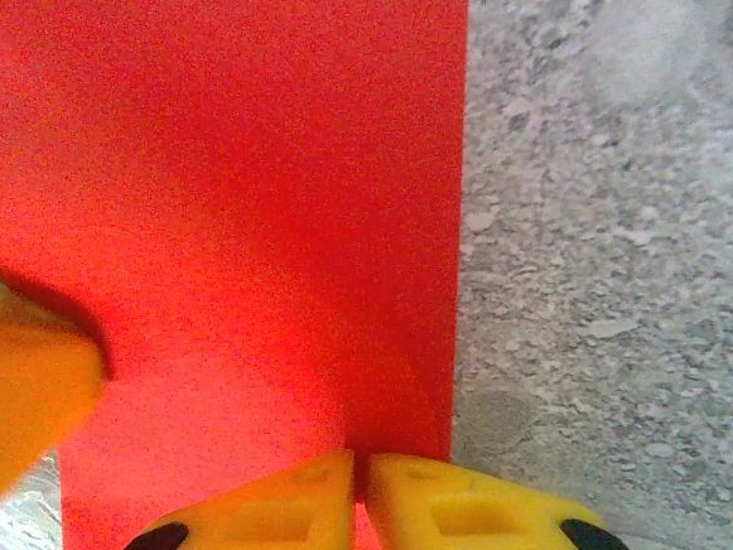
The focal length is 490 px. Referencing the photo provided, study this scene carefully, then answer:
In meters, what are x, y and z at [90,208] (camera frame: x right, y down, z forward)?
(-0.050, -0.012, 0.090)

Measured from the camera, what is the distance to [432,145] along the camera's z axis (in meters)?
0.065

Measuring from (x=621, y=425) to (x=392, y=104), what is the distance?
56mm

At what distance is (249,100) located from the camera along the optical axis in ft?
0.233

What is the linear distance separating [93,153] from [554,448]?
0.090 metres

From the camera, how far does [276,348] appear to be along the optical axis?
8.6 cm

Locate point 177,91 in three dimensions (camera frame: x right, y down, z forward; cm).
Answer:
(-2.8, -2.8, 7.5)

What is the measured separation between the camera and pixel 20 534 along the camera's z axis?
0.151 m

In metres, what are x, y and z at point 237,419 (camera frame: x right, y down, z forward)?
(-0.025, 0.029, 0.097)

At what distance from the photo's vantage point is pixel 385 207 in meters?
0.070

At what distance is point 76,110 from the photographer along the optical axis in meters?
0.083

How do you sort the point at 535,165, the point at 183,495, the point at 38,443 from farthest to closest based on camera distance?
the point at 183,495 > the point at 38,443 > the point at 535,165

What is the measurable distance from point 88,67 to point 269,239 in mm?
40

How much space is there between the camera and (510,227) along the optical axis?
66mm

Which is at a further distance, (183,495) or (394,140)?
(183,495)

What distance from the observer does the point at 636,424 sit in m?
0.069

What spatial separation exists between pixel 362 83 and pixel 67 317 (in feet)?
0.267

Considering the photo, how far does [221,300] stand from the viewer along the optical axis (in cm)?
8.7

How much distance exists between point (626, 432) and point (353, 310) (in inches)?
1.73

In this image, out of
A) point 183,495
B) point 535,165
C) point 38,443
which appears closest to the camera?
point 535,165

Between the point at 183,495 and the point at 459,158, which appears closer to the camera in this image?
the point at 459,158

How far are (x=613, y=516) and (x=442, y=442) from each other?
2.9cm
